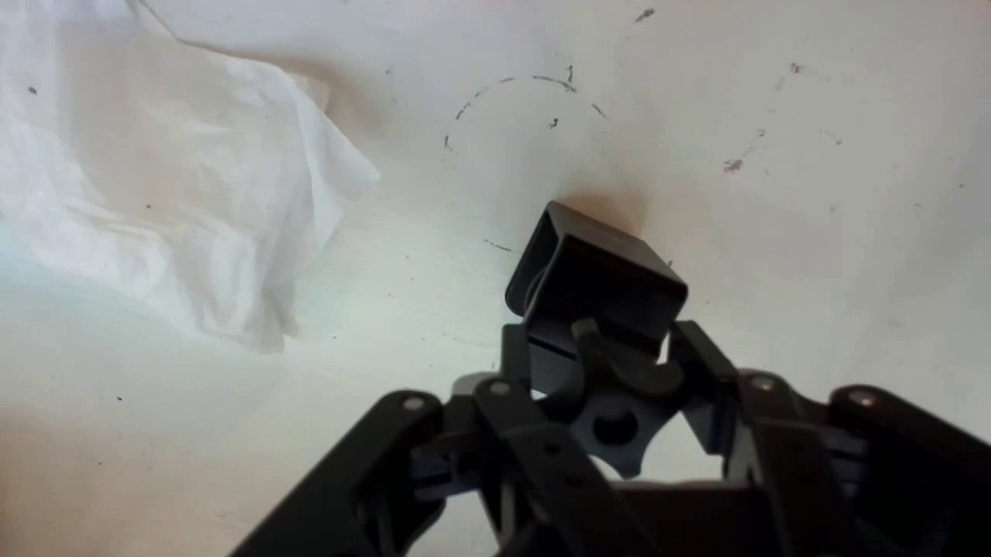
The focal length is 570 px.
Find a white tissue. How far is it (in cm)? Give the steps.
Location: (183, 172)
Edge pixels: (107, 285), (208, 50)
Span in the image = √((208 − 107)² + (285 − 50)²) = 256 px
Real span ≈ 9.6 cm
Distance = focal length × real span ÷ span in the image = 570 × 9.6 ÷ 256 = 21.4 cm
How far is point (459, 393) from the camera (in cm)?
13.5
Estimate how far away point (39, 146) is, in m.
0.187
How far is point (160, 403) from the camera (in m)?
0.268
